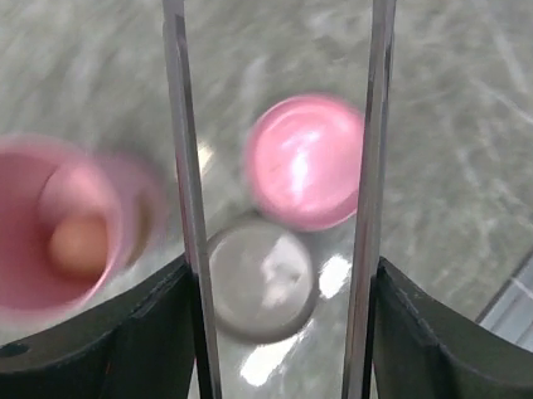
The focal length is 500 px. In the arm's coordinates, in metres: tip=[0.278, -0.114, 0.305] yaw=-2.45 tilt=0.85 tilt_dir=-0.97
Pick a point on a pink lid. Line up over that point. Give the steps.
Pink lid: pixel (305, 142)
Going straight down, the gripper lands at: (270, 214)
Offset right in the picture ≈ 0.030 m
Offset up in the picture ≈ 0.062 m
Picture right, in the arm's axes = (cos(yaw), sin(yaw)) = (cos(-2.45), sin(-2.45)) = (-0.770, -0.638)
Picture up, in the arm's axes = (-sin(yaw), cos(yaw)) = (0.638, -0.770)
Move = offset right * picture right + offset up * picture up = 0.030 * (-0.770, -0.638) + 0.062 * (0.638, -0.770) = (0.016, -0.067) m
New position = tip + move = (0.278, -0.114) + (0.016, -0.067) = (0.294, -0.181) m
Length of the move = sqrt(0.016^2 + (-0.067)^2) = 0.069 m
Lined up already (within 0.02 m)? 0.069 >= 0.02, so no
